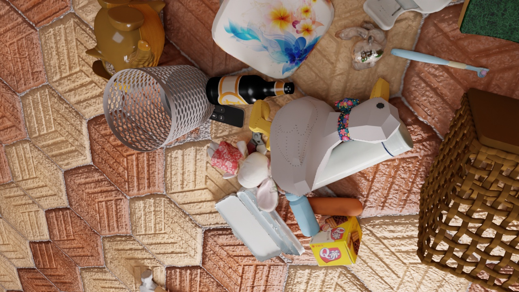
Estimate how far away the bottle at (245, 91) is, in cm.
75.7
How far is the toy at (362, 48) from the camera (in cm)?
62.2
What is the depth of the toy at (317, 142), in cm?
67.8
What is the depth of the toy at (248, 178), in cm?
81.1
